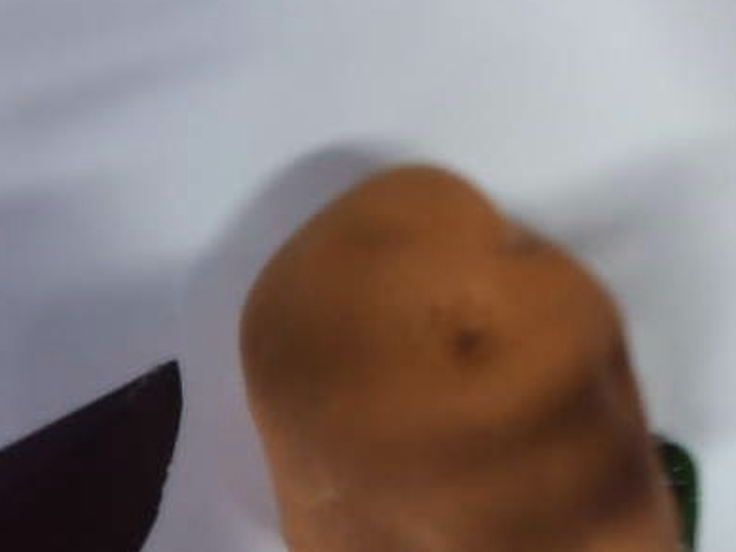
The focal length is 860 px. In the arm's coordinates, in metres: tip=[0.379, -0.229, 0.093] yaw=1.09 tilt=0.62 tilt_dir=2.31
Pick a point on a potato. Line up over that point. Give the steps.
Potato: pixel (452, 425)
Going straight down, the gripper lands at: (468, 421)
Error right in the image ≈ -0.002 m
Error up in the image ≈ -0.001 m
Image right, in the arm's axes = (cos(yaw), sin(yaw)) = (cos(1.09), sin(1.09)) = (0.462, 0.887)
Image up, in the arm's axes = (-sin(yaw), cos(yaw)) = (-0.887, 0.462)
Move = error right × image right + error up × image up = -0.002 × (0.462, 0.887) + (-0.001) × (-0.887, 0.462) = (0.000, -0.002) m
Target = tip + move = (0.379, -0.229) + (0.000, -0.002) = (0.379, -0.231) m
Distance to move = √(0.000² + (-0.002)²) = 0.002 m
Lined up to begin with (within 0.02 m)? 0.002 < 0.02, so yes
